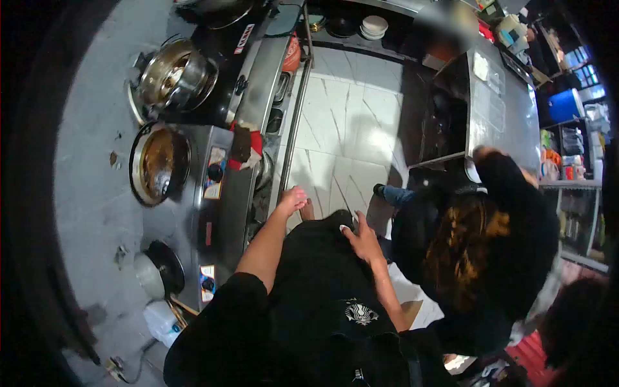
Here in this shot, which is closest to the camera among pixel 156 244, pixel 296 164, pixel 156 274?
pixel 156 274

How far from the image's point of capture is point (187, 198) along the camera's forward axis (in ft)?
1.811

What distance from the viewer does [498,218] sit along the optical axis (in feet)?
0.905

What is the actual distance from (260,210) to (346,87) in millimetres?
1124

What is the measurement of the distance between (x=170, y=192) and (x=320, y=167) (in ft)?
3.469

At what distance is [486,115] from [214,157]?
3.563 feet

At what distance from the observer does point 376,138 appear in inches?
55.56

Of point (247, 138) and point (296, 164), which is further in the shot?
point (296, 164)

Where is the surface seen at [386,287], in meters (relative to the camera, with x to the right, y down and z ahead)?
(0.167, 0.238, 0.417)

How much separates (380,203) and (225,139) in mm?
1117

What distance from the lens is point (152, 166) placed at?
1.721ft

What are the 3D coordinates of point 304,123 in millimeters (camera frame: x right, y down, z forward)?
(-96, -493, 1441)

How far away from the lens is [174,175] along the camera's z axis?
0.542m

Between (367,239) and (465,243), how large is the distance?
0.851 feet

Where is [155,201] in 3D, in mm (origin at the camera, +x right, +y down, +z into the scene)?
(-579, 46, 539)

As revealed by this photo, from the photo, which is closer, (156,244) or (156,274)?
(156,274)

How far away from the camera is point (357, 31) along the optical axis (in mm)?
1073

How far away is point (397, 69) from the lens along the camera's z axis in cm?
134.4

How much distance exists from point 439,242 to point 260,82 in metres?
0.770

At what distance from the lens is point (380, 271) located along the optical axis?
0.440m

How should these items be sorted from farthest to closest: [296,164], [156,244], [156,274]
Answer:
[296,164]
[156,244]
[156,274]

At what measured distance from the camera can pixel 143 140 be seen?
1.593 feet
